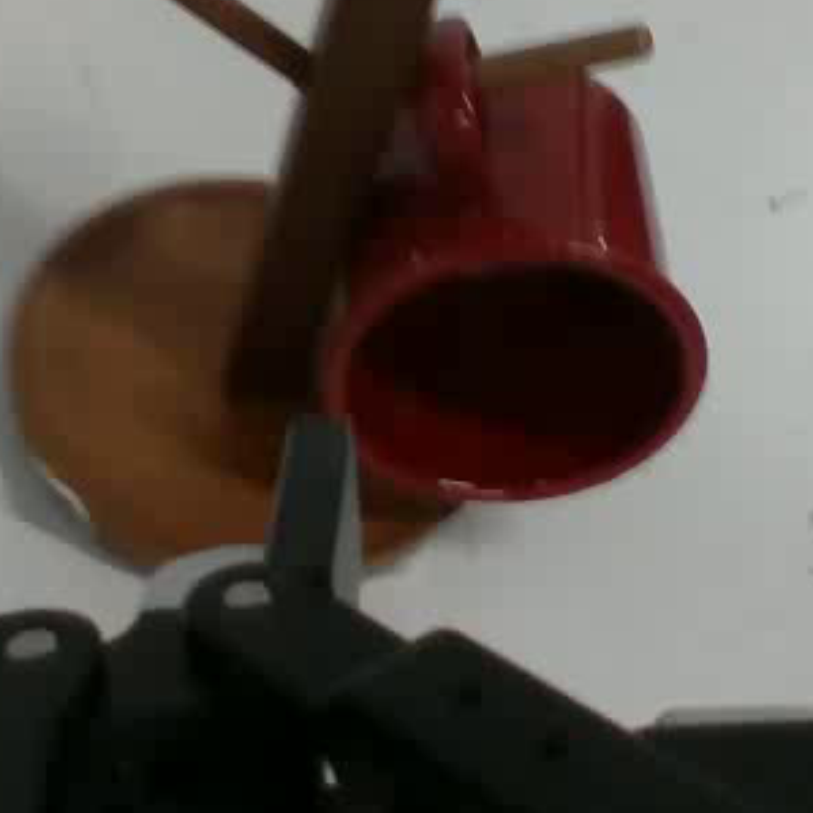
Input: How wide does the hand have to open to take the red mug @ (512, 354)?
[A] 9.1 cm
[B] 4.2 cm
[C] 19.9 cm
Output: A
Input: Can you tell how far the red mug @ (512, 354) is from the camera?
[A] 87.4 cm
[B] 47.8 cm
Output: B
